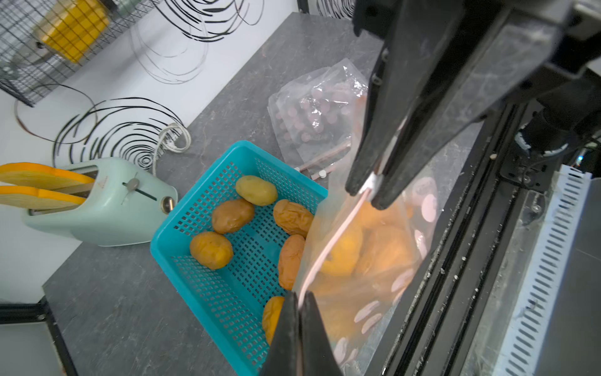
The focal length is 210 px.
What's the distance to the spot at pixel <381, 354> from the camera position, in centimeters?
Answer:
33.1 cm from the camera.
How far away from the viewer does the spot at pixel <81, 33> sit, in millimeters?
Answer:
It's 303 mm away.
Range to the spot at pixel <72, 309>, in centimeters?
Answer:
It's about 48.3 cm away.
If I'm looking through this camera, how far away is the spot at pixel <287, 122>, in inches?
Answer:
It's 21.2 in away.
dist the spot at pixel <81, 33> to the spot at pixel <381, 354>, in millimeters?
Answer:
Looks like 635 mm.
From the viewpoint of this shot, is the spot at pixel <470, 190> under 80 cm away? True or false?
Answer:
True.
